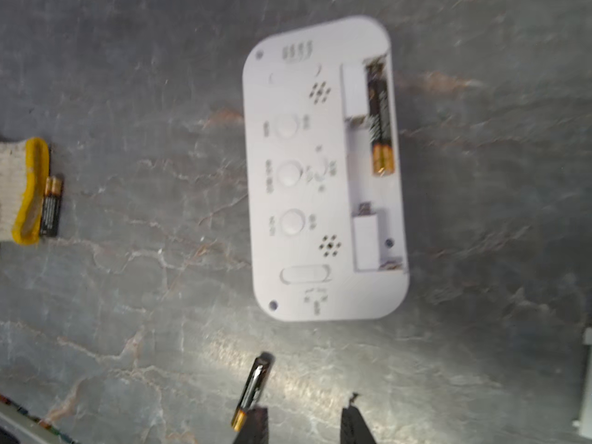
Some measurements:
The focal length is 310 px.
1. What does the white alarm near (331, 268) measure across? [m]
about 0.075m
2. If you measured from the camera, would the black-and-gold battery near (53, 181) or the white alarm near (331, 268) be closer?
the white alarm
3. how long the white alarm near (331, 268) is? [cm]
about 13.5cm
